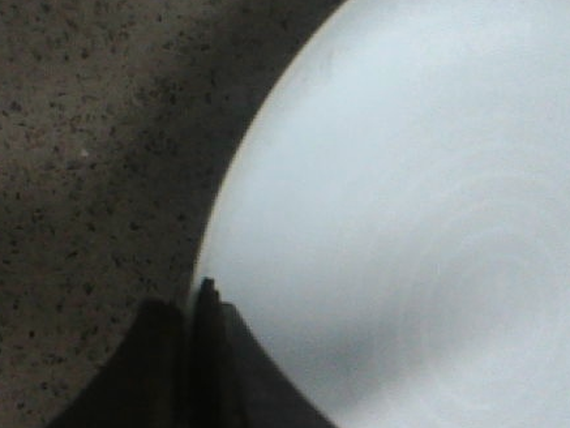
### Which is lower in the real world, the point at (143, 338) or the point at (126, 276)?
point at (126, 276)

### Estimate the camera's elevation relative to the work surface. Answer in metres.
0.175

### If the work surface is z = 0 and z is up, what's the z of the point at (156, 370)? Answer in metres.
0.083

